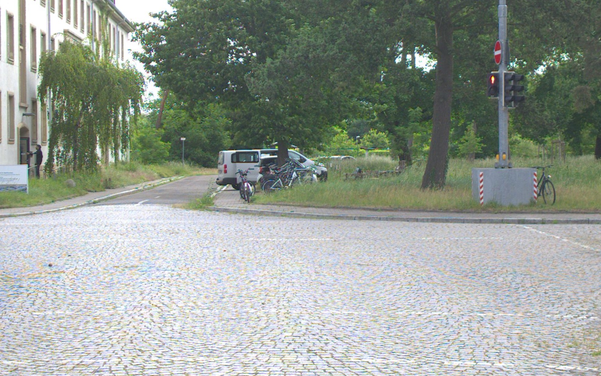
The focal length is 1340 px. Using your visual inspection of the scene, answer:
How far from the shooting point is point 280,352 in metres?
10.2

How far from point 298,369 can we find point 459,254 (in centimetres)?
1119

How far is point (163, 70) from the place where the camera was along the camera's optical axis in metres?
53.3

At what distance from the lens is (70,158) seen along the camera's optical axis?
208 ft

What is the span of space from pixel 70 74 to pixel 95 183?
7.80m

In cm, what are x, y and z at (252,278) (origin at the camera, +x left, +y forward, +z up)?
(57, 1600, -108)

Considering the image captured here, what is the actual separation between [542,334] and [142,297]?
174 inches

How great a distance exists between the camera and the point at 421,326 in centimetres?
1190

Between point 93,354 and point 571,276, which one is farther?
point 571,276

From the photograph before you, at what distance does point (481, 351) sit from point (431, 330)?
3.43 feet

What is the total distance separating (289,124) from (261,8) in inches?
193

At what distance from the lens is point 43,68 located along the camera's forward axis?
63461 mm

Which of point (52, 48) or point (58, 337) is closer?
point (58, 337)

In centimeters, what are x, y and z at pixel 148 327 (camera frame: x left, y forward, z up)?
(132, 1159, -120)

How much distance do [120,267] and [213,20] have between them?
113ft

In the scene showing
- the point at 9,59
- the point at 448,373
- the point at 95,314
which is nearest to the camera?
the point at 448,373

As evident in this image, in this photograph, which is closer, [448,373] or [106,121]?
[448,373]

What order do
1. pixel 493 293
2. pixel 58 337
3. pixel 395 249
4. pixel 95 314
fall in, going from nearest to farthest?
pixel 58 337 < pixel 95 314 < pixel 493 293 < pixel 395 249

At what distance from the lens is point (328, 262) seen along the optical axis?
1862 cm

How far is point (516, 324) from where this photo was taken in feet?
39.7

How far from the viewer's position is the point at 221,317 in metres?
12.2

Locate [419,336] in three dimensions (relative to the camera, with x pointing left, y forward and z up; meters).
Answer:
(-1.00, 11.25, -1.23)

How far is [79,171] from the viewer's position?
190 ft
